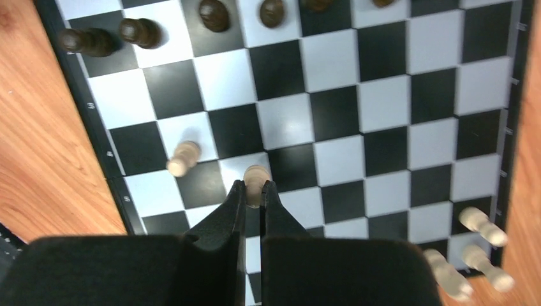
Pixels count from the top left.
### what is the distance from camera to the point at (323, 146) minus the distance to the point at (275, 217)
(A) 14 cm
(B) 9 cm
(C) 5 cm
(B)

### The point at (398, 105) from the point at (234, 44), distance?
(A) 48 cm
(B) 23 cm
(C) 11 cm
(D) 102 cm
(C)

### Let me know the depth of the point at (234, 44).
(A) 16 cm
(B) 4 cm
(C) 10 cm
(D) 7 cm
(A)

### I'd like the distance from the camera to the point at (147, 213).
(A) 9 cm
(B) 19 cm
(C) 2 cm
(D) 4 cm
(B)

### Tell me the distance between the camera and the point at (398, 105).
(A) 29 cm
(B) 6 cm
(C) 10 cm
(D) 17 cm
(D)

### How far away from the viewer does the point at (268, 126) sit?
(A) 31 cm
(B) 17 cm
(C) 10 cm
(B)

